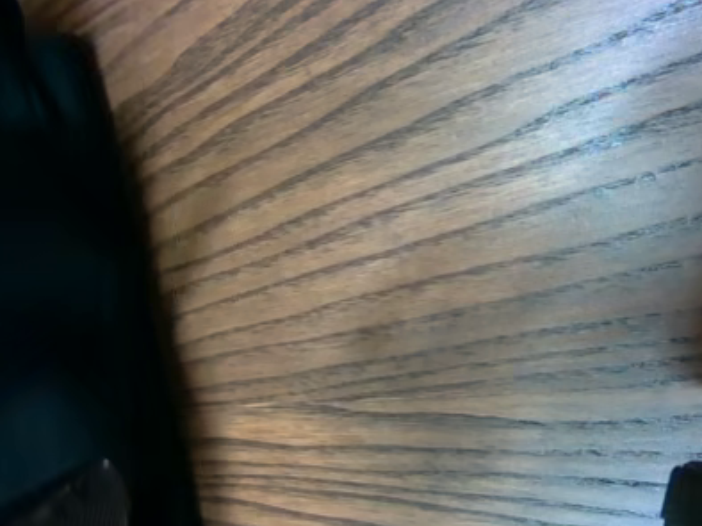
the black fabric at (4,386) lateral side: left
fingertip plane to the black fabric at (4,386): 5.6 cm
